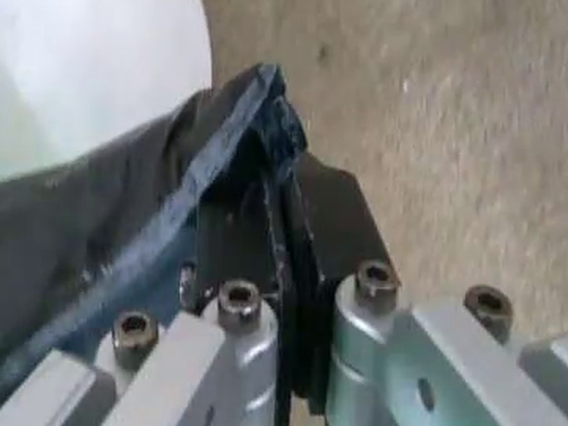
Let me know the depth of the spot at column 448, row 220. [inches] 12in
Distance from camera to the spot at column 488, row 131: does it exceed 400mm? nope
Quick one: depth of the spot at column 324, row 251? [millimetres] 102mm
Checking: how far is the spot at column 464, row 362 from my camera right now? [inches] 3in
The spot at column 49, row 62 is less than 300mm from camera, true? yep
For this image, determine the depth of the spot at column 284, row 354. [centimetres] 10cm
